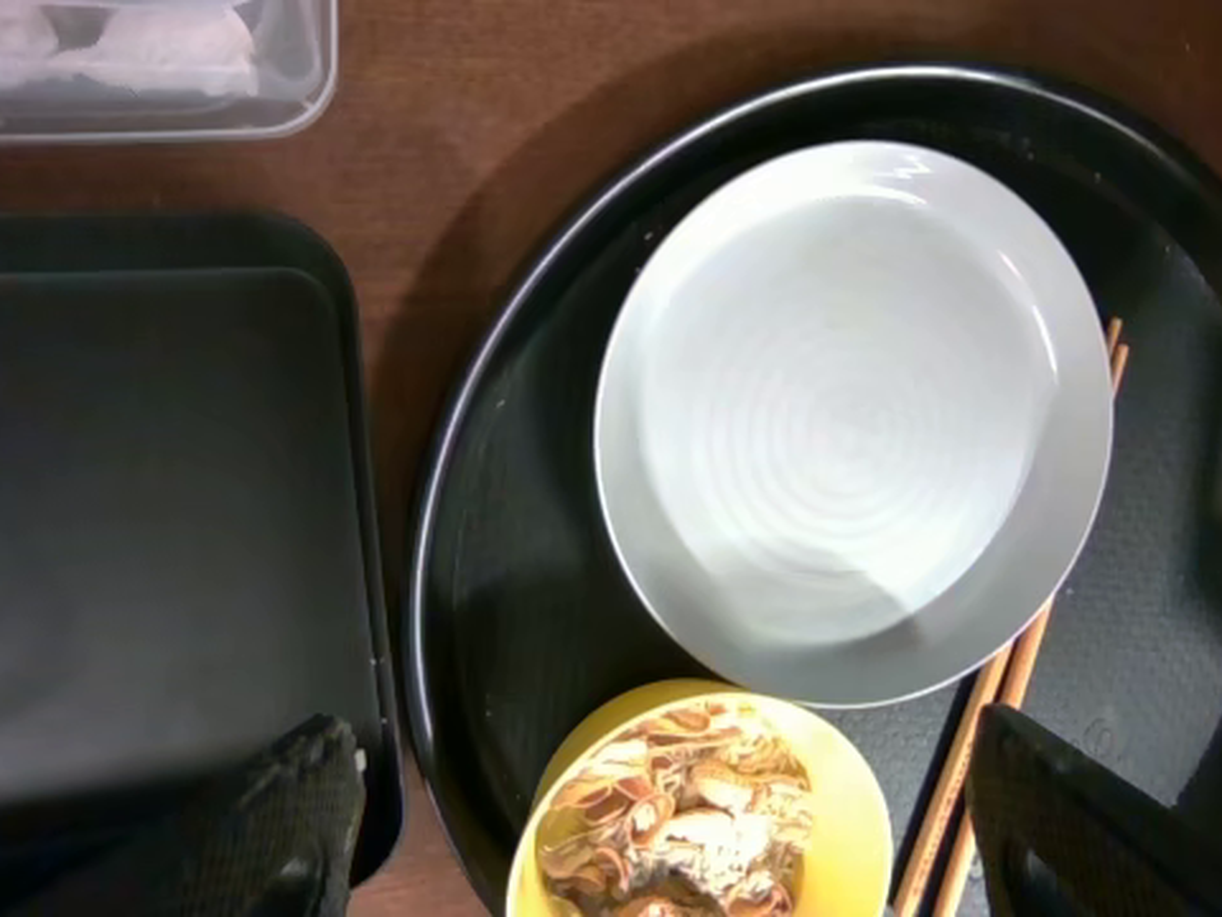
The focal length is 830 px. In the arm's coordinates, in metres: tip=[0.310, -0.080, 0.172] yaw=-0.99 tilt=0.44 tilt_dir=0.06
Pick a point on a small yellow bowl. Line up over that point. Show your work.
Small yellow bowl: at (849, 857)
Where the gripper would land: (544, 523)
Error right in the picture ~ 0.099 m
Error up in the picture ~ -0.110 m
Picture right, in the arm's axes = (cos(yaw), sin(yaw)) = (cos(-0.99), sin(-0.99)) = (0.549, -0.836)
Picture up, in the arm's axes = (-sin(yaw), cos(yaw)) = (0.836, 0.549)
Move = error right * picture right + error up * picture up = 0.099 * (0.549, -0.836) + (-0.110) * (0.836, 0.549) = (-0.038, -0.143) m
Target = tip + move = (0.310, -0.080) + (-0.038, -0.143) = (0.272, -0.223) m
Distance to move = sqrt((-0.038)**2 + (-0.143)**2) = 0.148 m
Lined up before the move (within 0.02 m)? 0.148 >= 0.02, so no
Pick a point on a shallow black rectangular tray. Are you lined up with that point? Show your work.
Shallow black rectangular tray: at (123, 612)
Where the gripper would land: (544, 523)
Error right in the picture ~ -0.122 m
Error up in the picture ~ -0.023 m
Picture right, in the arm's axes = (cos(yaw), sin(yaw)) = (cos(-0.99), sin(-0.99)) = (0.549, -0.836)
Picture up, in the arm's axes = (-sin(yaw), cos(yaw)) = (0.836, 0.549)
Move = error right * picture right + error up * picture up = -0.122 * (0.549, -0.836) + (-0.023) * (0.836, 0.549) = (-0.086, 0.089) m
Target = tip + move = (0.310, -0.080) + (-0.086, 0.089) = (0.224, 0.009) m
Distance to move = sqrt((-0.086)**2 + 0.089**2) = 0.124 m
Lined up (within 0.02 m)? 0.124 >= 0.02, so no
